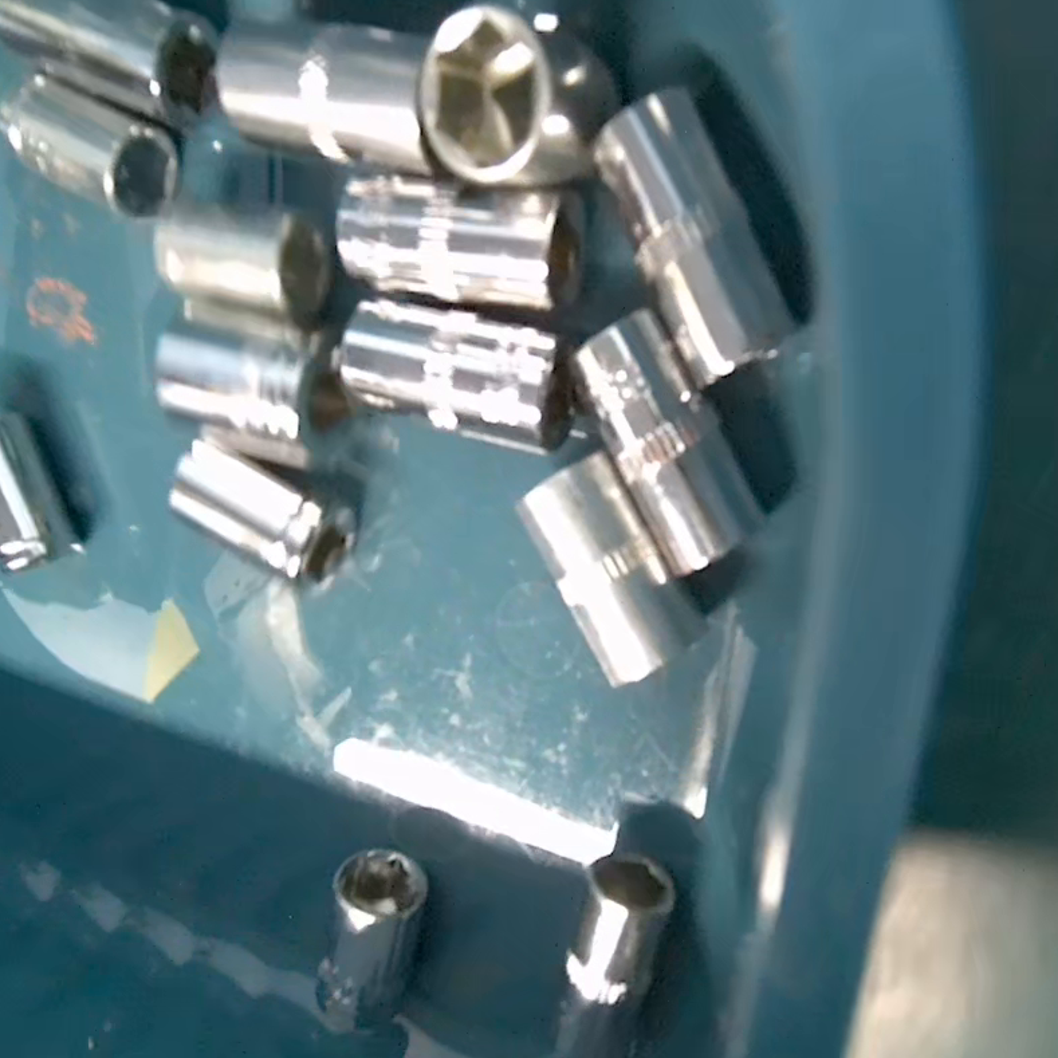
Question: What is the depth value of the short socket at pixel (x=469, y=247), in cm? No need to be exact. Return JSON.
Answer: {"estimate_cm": 10}

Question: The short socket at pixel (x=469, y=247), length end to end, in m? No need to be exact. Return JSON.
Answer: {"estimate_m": 0.03}

